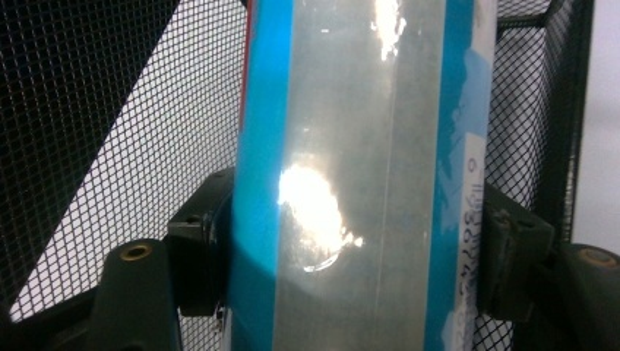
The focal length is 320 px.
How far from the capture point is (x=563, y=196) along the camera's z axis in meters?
0.083

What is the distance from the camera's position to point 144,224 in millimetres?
241

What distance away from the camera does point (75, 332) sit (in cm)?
6.1

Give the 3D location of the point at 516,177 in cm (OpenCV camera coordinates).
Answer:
(9.4, 0.1, 14.3)

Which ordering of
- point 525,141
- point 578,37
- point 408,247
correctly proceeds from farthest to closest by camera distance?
point 525,141, point 578,37, point 408,247

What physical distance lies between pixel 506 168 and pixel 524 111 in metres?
0.032

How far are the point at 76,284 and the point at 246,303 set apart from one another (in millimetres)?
258

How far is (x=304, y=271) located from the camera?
0.195 ft

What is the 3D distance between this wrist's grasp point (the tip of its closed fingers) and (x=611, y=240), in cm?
11.6

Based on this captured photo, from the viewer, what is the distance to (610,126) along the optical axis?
0.458ft

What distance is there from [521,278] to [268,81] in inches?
2.73

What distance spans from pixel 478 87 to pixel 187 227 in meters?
0.067

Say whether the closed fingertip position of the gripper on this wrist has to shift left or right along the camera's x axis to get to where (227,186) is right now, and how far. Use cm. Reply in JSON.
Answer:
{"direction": "left", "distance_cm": 3.1}

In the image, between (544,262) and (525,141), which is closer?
(544,262)

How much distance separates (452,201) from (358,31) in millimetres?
36

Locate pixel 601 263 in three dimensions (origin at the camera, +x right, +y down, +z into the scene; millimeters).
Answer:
(56, 17, 60)

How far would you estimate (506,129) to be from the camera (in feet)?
0.510

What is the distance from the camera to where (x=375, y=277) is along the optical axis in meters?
0.058

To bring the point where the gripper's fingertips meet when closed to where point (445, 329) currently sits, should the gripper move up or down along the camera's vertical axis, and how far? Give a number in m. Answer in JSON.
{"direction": "down", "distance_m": 0.024}

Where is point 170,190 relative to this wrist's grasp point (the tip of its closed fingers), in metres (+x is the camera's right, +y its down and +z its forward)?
(-0.114, 0.005, 0.128)

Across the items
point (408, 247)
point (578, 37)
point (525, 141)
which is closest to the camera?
point (408, 247)

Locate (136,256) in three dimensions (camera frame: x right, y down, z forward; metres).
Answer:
(-0.037, 0.018, 0.068)

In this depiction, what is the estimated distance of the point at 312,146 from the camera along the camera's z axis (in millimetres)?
59

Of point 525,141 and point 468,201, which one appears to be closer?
point 468,201

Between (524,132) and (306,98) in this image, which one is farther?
(524,132)

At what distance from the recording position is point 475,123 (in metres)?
0.064

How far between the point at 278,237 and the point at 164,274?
0.023 metres
